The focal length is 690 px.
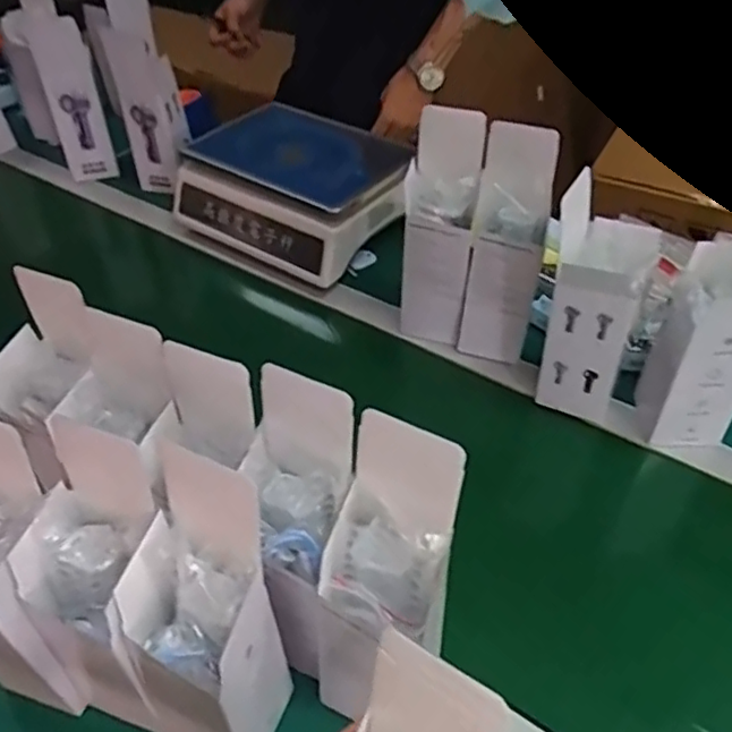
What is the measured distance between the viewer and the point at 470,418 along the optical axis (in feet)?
2.787

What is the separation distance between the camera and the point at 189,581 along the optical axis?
417mm

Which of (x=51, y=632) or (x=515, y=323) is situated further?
(x=515, y=323)

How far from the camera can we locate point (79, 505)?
438 mm

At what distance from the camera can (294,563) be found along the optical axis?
444 mm

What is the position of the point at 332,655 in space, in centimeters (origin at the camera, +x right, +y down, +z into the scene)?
(-2.5, 21.6, 51.6)

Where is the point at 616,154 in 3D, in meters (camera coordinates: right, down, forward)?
(0.417, -0.351, 1.149)

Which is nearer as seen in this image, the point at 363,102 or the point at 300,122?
the point at 300,122

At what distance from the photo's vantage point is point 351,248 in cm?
86.6

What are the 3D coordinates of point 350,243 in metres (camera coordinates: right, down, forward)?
(-0.019, -0.152, 0.853)

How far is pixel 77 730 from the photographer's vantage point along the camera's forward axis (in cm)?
51.8

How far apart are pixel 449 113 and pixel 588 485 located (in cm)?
45.3

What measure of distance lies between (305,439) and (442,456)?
0.408 feet

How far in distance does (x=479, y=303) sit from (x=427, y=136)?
0.585 ft

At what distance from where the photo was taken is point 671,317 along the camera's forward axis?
0.656m

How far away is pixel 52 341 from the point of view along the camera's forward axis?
541mm

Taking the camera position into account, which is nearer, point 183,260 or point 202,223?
point 202,223

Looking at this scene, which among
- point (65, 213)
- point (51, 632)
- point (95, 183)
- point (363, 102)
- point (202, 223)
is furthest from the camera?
point (363, 102)

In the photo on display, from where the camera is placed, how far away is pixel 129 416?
49.2 cm

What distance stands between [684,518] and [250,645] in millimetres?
566

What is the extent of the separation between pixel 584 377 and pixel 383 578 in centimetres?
34.7

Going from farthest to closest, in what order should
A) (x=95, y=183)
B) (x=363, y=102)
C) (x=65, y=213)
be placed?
1. (x=363, y=102)
2. (x=65, y=213)
3. (x=95, y=183)

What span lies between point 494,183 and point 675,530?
44.6cm
